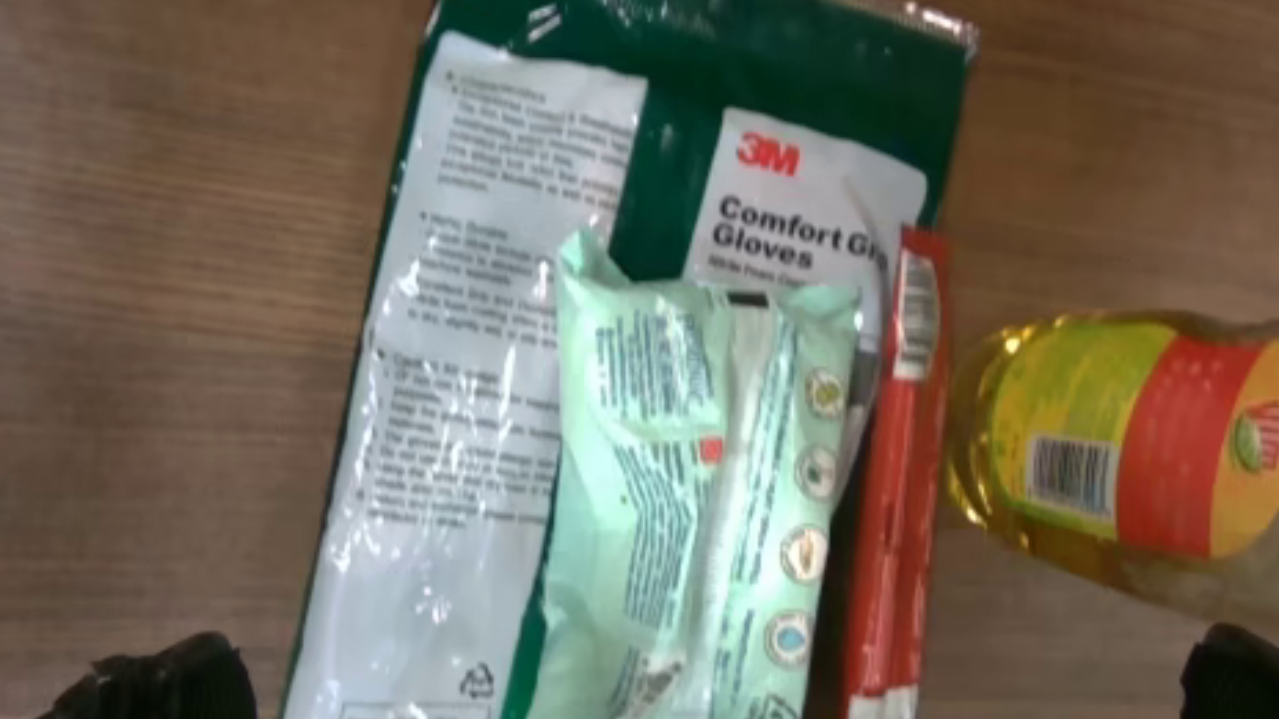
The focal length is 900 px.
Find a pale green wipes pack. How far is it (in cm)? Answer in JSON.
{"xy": [707, 367], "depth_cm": 19.4}
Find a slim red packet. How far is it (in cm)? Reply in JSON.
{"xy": [891, 568], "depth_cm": 23.0}
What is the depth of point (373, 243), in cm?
21.8
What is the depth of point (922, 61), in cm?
24.3
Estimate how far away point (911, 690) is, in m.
0.240
